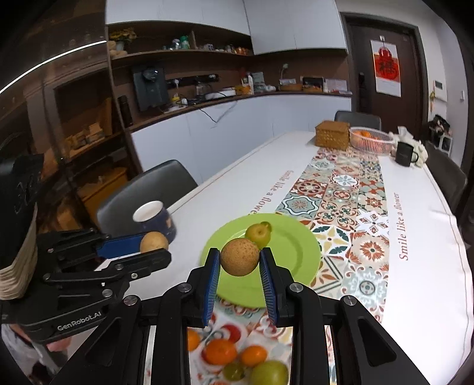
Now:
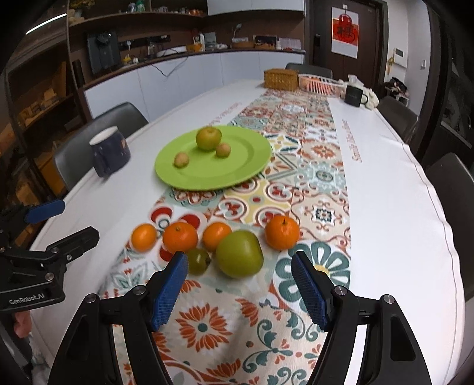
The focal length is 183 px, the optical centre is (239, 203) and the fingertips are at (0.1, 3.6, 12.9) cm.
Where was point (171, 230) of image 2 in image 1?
[214, 349]
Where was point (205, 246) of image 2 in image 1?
[242, 362]
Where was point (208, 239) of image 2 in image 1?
[245, 360]
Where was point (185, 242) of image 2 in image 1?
[225, 358]
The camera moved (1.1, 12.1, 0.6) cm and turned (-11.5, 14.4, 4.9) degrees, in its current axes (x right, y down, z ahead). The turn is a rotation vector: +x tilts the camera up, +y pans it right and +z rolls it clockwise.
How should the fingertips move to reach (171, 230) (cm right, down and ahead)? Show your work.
In image 1: (214, 349)
Lens distortion: too large to triangulate
Estimated depth: about 19.2 cm
Right of the camera: about -7.6 cm
Down from the camera: about 3.0 cm
Offset = (right, down, depth) - fingertips = (-7.6, 3.0, 19.2) - (0.1, 3.6, 12.9) = (-7.7, -0.6, 6.3) cm
Between the fingers? no
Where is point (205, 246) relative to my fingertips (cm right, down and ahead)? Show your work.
In image 1: (242, 362)
Lens distortion: too large to triangulate
Estimated depth: about 19.8 cm
Right of the camera: about -3.8 cm
Down from the camera: about 4.8 cm
Offset = (right, down, depth) - fingertips = (-3.8, 4.8, 19.8) - (0.1, 3.6, 12.9) = (-3.9, 1.2, 6.9) cm
Between the fingers? no
